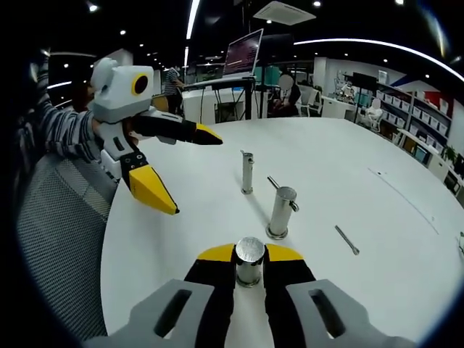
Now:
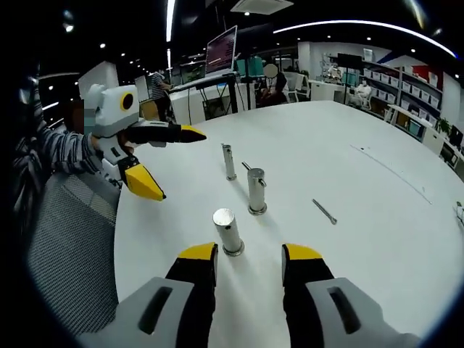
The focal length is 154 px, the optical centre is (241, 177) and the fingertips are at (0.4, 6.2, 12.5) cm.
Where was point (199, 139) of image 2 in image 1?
[214, 143]
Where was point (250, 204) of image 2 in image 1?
[270, 226]
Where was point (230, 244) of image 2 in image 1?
[249, 277]
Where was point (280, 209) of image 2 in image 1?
[301, 234]
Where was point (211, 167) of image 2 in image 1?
[224, 176]
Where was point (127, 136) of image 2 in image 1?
[134, 125]
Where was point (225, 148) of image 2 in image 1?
[245, 157]
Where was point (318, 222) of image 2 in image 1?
[340, 251]
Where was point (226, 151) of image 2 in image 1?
[247, 160]
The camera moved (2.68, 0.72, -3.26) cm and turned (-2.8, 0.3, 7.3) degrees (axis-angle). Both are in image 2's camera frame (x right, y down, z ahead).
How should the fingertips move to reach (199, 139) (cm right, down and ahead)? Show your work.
In image 1: (214, 143)
Lens distortion: small
Without the rotation = (214, 143) rotated by (2.8, -0.3, -7.3) degrees = (208, 139)
Disparity in x = 208 - 199 = 9 px, too small to triangulate
Depth by eye ≈ 24.4 cm
Right of the camera ≈ -6.9 cm
Down from the camera ≈ -6.3 cm
From the fingertips = (right, down, depth) - fingertips = (-6.9, -6.3, 24.4) - (0.4, 6.2, 12.5) = (-7.3, -12.5, 11.9) cm
Would closing now pinch that exact spot? no
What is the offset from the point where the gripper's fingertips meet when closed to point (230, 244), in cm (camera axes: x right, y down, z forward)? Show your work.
In image 1: (249, 277)
Lens distortion: too large to triangulate
Depth by eye ≈ 14.7 cm
Right of the camera ≈ -1.1 cm
Down from the camera ≈ 6.9 cm
From the fingertips = (right, down, depth) - fingertips = (-1.1, 6.9, 14.7) - (0.4, 6.2, 12.5) = (-1.5, 0.7, 2.2) cm
Would closing now pinch that exact spot? no
